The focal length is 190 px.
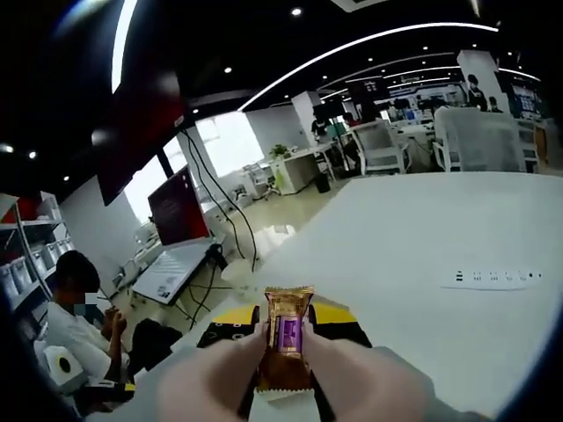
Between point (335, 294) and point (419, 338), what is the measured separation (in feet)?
0.620

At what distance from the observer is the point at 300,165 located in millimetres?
3911

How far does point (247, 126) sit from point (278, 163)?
2282 millimetres

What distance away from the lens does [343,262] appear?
1.350 ft

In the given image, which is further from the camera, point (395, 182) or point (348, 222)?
point (395, 182)

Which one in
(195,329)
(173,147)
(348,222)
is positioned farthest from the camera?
(173,147)

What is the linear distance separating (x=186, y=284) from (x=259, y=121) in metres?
5.751

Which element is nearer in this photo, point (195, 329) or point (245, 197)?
point (195, 329)

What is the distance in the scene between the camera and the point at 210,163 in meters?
4.387

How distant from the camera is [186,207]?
529 mm

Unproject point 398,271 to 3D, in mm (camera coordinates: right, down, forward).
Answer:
(227, 107, 312)

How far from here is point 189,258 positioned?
0.491m

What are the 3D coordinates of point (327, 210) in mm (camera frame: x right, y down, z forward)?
(166, -28, 704)

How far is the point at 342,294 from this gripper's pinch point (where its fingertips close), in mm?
242

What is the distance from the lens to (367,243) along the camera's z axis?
0.434 m

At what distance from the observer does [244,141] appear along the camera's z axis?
4.945 meters

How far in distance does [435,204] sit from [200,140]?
4.933 metres

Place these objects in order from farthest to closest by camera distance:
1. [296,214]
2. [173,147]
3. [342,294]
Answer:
[173,147] → [296,214] → [342,294]

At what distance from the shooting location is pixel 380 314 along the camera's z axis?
0.819 feet

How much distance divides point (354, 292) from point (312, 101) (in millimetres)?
6219

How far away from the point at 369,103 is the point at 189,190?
86.68 inches

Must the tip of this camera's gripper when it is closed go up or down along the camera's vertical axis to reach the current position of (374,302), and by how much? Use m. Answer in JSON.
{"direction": "down", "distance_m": 0.095}

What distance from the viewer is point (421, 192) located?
52.3cm

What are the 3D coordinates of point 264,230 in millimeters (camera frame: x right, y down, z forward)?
(-304, 197, 2799)

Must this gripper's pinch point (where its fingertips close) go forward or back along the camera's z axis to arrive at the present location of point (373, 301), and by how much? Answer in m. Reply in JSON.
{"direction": "forward", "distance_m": 0.153}

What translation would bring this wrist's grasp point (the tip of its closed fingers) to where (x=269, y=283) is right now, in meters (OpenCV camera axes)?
(-0.048, 0.108, 0.314)
